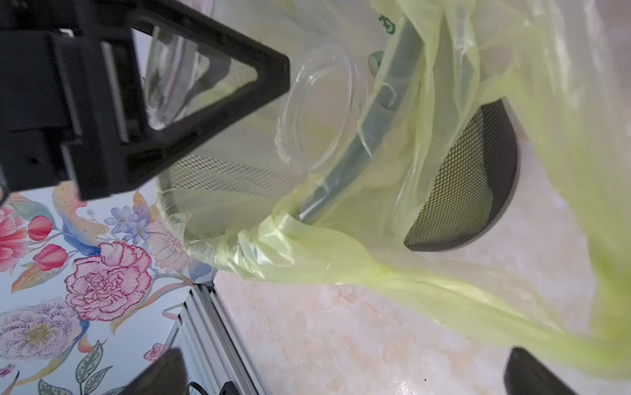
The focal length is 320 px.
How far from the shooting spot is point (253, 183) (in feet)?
0.787

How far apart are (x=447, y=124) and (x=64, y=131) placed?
0.422 ft

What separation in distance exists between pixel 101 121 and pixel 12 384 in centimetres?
75.1

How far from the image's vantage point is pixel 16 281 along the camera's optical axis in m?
0.538

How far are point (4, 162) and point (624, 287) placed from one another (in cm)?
18.6

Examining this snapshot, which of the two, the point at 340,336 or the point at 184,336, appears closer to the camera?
the point at 340,336

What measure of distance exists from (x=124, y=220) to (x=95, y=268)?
0.094 meters

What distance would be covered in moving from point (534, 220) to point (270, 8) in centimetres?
30.0

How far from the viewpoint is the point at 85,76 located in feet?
0.296

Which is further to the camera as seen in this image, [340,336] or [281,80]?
[340,336]

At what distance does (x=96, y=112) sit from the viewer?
0.306 feet

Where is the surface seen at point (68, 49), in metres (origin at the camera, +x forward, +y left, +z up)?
(0.087, 0.062, 0.035)

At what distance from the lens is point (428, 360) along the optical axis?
34.3cm

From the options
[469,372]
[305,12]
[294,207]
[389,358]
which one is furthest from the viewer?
[389,358]

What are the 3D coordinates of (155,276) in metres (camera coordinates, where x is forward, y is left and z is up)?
(0.667, 0.308, -0.142)

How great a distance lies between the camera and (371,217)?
5.71 inches

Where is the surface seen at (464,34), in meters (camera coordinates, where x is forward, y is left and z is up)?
(0.108, -0.052, 0.053)

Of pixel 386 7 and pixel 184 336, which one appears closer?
pixel 386 7

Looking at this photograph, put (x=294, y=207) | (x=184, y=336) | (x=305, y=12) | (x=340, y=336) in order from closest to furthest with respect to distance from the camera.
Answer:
(x=294, y=207)
(x=305, y=12)
(x=340, y=336)
(x=184, y=336)

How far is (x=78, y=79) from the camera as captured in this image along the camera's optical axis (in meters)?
0.090

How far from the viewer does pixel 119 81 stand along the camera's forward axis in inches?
3.80

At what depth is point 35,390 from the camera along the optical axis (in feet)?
2.078

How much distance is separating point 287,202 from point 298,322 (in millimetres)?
387
